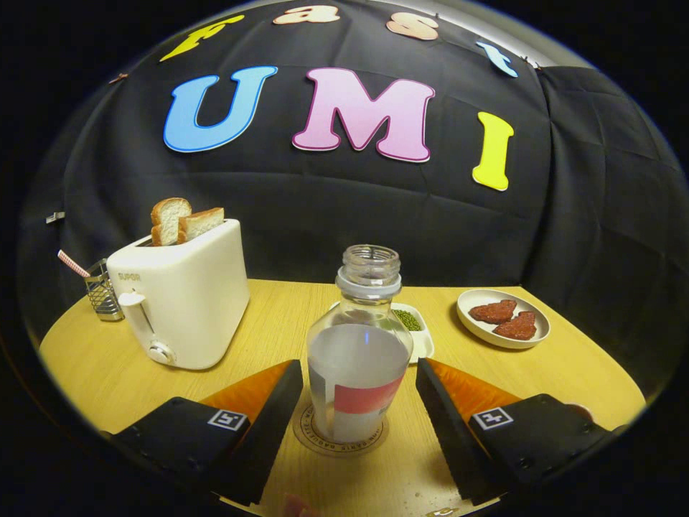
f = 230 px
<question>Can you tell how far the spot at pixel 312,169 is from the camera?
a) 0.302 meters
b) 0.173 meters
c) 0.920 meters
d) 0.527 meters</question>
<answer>d</answer>
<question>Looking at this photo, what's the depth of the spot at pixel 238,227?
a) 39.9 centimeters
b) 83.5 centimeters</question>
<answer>a</answer>
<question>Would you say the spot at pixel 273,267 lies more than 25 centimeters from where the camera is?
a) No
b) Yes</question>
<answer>b</answer>
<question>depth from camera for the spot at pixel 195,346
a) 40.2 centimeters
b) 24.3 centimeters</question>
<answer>b</answer>
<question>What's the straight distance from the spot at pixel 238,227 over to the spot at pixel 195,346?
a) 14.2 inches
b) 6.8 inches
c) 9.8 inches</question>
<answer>c</answer>
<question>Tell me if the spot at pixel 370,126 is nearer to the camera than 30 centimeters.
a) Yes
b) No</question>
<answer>b</answer>
